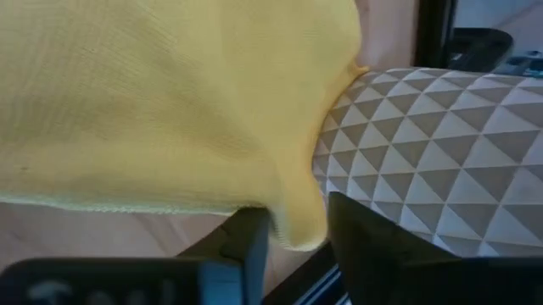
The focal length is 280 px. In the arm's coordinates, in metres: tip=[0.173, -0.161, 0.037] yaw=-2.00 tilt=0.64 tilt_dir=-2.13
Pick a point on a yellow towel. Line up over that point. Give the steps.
Yellow towel: pixel (168, 94)
Where the gripper would land: (256, 170)
Gap right in the picture ~ -0.032 m
Gap up in the picture ~ 0.038 m
Picture right, in the arm's axes = (cos(yaw), sin(yaw)) = (cos(-2.00), sin(-2.00)) = (-0.416, -0.909)
Picture up, in the arm's axes = (-sin(yaw), cos(yaw)) = (0.909, -0.416)
Move = gap right * picture right + gap up * picture up = -0.032 * (-0.416, -0.909) + 0.038 * (0.909, -0.416) = (0.048, 0.013) m
New position = tip + move = (0.173, -0.161) + (0.048, 0.013) = (0.221, -0.148) m
Distance to move = sqrt(0.048**2 + 0.013**2) = 0.050 m
Lined up already (within 0.02 m)? 0.050 >= 0.02, so no
